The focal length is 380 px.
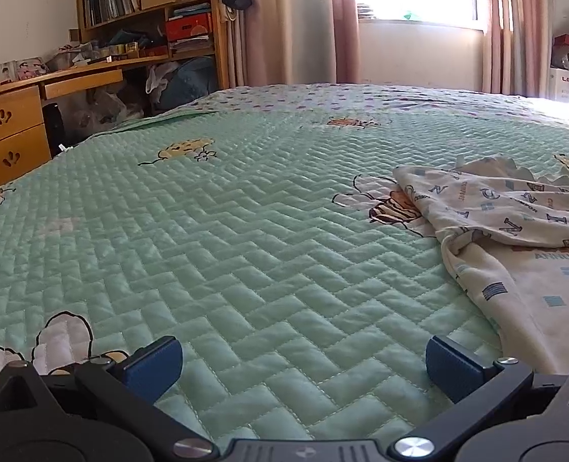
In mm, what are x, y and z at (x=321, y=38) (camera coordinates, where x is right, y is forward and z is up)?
(208, 2062, 1159)

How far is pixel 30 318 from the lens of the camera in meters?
0.192

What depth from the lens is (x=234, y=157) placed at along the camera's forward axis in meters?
0.471

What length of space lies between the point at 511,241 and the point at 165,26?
2.221m

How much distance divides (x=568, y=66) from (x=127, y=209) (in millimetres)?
2499

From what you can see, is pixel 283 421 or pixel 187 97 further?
pixel 187 97

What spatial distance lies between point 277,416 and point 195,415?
3.2 centimetres

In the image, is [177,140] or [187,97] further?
[187,97]

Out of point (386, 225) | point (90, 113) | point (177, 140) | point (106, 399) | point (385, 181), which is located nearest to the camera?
point (106, 399)

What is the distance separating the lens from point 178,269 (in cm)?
23.4

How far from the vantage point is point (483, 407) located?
0.223 ft

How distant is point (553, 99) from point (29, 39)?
3.084 m

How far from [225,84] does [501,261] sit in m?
2.117

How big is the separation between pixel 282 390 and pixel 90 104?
222.6cm

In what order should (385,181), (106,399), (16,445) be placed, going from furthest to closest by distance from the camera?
(385,181), (106,399), (16,445)

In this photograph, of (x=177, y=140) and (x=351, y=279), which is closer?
(x=351, y=279)

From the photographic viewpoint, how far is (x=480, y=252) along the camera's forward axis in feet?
0.645

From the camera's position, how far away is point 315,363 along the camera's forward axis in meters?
0.153

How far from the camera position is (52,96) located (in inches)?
48.13

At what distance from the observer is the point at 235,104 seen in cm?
104.2

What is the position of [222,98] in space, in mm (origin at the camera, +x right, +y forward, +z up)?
(-210, 1203, 444)

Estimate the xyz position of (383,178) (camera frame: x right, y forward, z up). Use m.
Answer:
(0.098, 0.367, 0.053)

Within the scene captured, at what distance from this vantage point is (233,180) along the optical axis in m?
0.382
